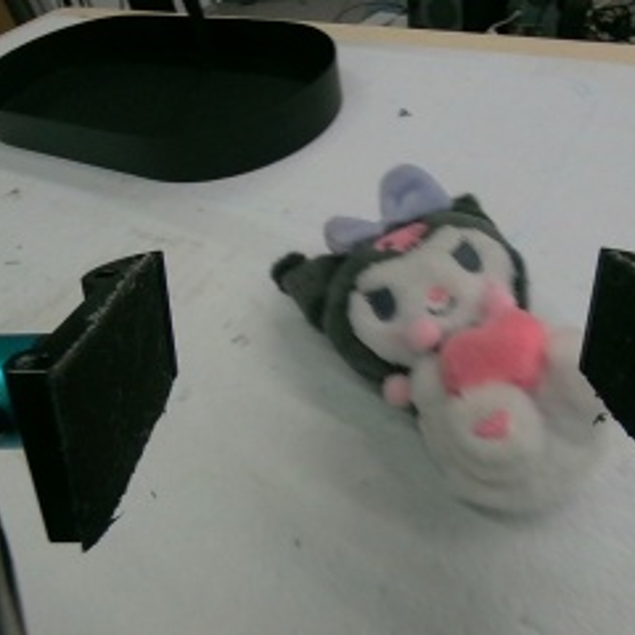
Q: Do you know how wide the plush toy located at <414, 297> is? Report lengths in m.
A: 0.055
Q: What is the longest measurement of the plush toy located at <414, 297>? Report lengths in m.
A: 0.107
